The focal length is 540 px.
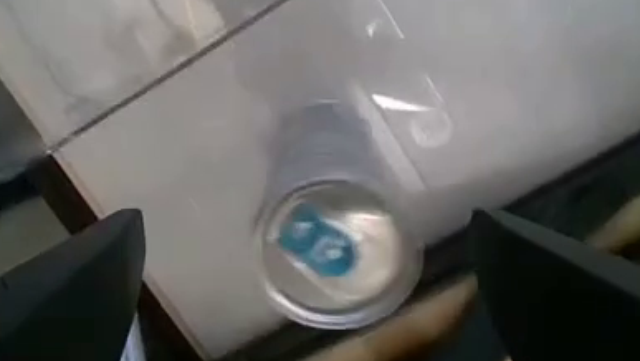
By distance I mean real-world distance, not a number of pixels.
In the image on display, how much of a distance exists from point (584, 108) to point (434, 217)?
0.321 ft

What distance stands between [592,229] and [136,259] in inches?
10.18

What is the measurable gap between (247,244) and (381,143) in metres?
0.099

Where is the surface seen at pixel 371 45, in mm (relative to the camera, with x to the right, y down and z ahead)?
(27, -72, 285)

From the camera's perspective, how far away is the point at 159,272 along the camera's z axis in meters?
0.327

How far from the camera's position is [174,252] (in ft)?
1.060

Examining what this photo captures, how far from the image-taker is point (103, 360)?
0.279 feet

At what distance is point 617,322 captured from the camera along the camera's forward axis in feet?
0.243

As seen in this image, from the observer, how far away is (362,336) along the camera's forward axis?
0.332 m

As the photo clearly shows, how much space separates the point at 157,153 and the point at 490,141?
186mm

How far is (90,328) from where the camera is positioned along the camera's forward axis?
7.9 cm

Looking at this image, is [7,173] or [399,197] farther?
[399,197]

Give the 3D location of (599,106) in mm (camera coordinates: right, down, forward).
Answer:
(147, -40, 297)

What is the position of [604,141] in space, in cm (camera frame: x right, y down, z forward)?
(15.1, -2.2, 30.3)

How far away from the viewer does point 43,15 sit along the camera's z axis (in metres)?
0.277

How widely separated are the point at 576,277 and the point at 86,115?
0.279 metres

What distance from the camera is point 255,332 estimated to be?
34.0 centimetres

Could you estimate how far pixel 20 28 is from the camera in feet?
0.916

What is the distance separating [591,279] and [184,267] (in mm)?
278

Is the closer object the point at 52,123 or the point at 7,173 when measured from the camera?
the point at 7,173
